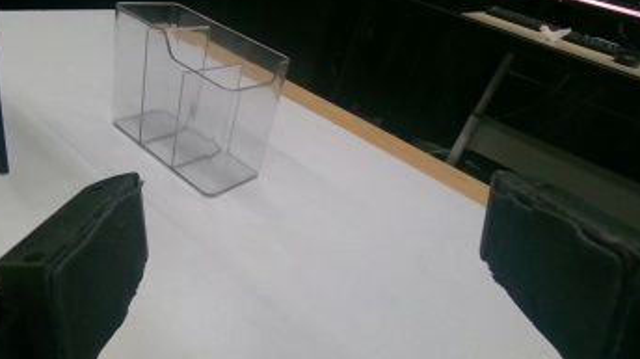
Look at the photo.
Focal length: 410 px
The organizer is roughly 13 cm across.
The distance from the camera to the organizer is 26 cm.
